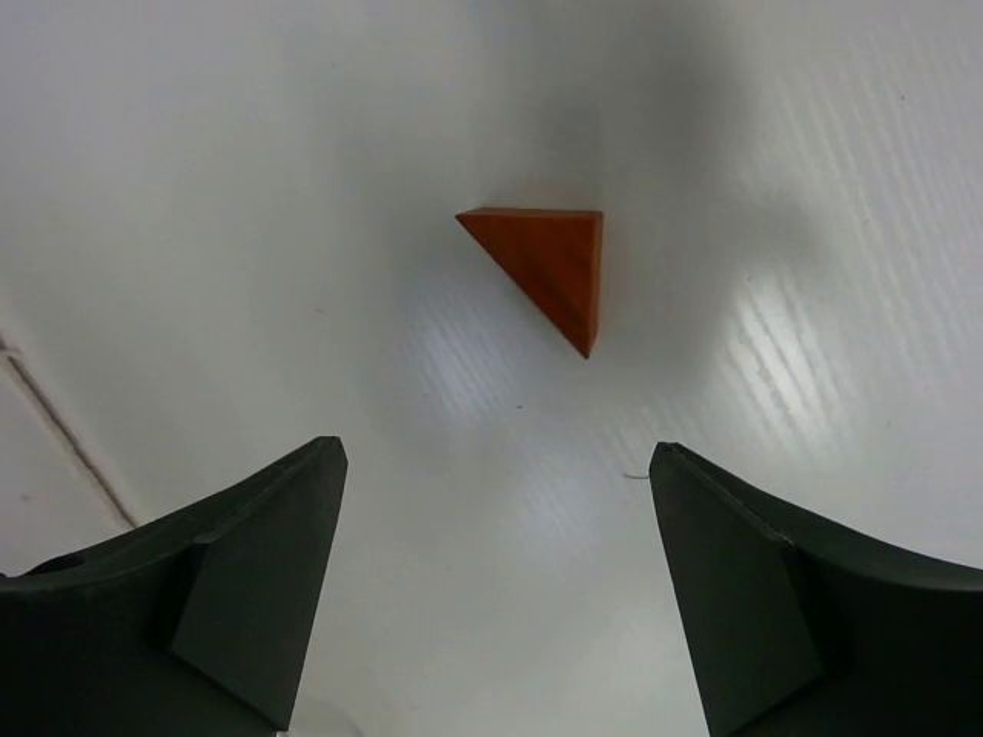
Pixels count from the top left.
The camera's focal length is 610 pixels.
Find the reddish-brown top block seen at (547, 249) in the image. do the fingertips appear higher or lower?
lower

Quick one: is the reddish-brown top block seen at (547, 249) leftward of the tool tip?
no

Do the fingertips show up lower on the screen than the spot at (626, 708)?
no

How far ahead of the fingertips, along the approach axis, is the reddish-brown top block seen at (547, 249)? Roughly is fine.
2 in

